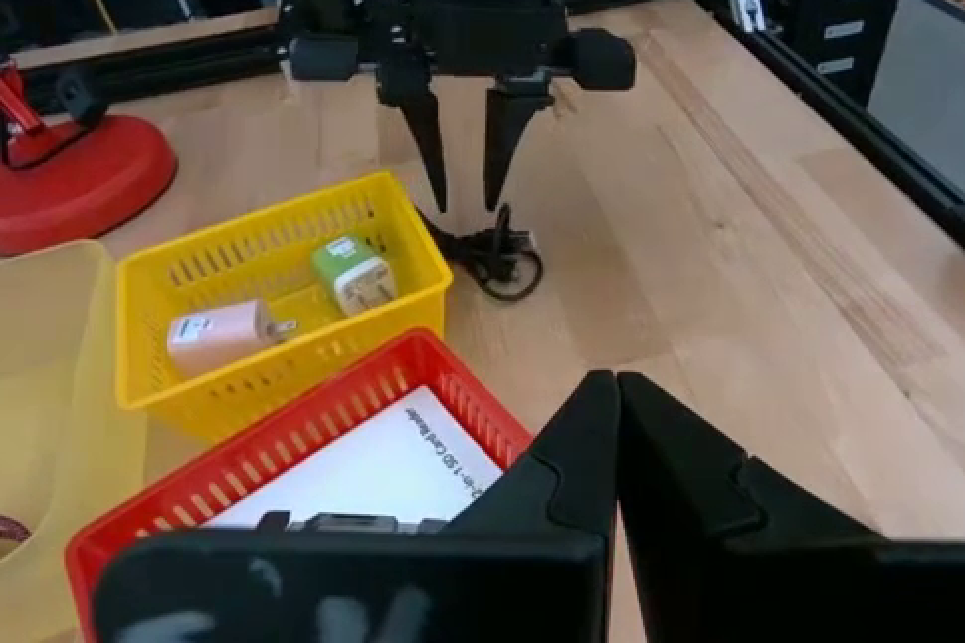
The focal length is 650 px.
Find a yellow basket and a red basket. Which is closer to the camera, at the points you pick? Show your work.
Yellow basket: pixel (243, 261), depth ≈ 35.9 cm
Red basket: pixel (217, 480), depth ≈ 25.2 cm
Compare the depths: 25.2 < 35.9
Closer to the camera: red basket
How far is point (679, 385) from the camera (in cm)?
31.7
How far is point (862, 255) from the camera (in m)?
0.370
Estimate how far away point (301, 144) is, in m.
0.514
